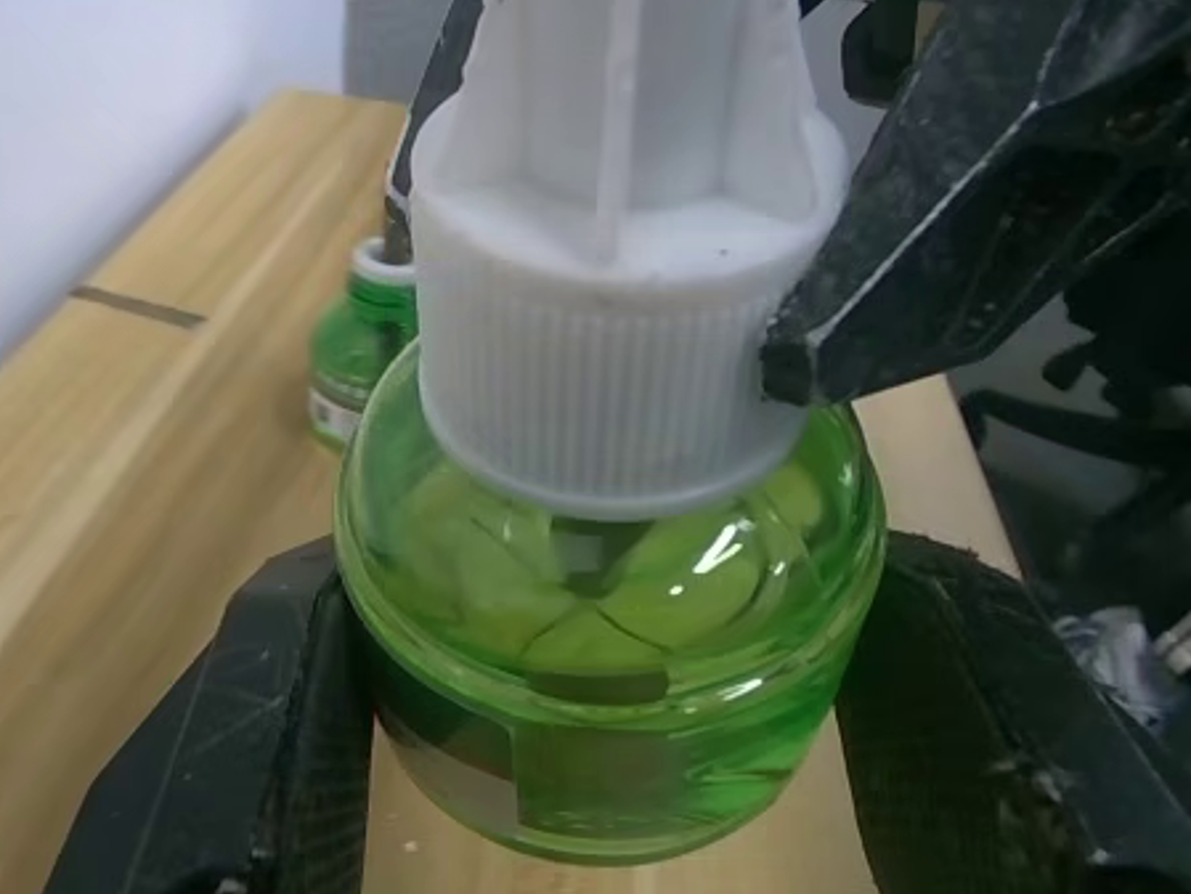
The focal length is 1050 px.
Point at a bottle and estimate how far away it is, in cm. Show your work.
Location: (367, 324)
Edge pixels: (316, 431), (399, 265)
Size in the image = sqrt((399 - 316)**2 + (431 - 265)**2) = 186 px
Actual size ~ 5.2 cm
Depth = focal length * actual size / size in the image = 1050 * 5.2 / 186 = 29.4 cm
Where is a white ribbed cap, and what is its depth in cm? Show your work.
Location: (632, 168)
Edge pixels: (415, 177), (844, 177)
Size in the image = 844 - 415 = 429 px
Actual size ~ 2.4 cm
Depth = focal length * actual size / size in the image = 1050 * 2.4 / 429 = 5.9 cm
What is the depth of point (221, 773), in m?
0.063
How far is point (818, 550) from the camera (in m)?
0.072
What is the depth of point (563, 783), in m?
0.076
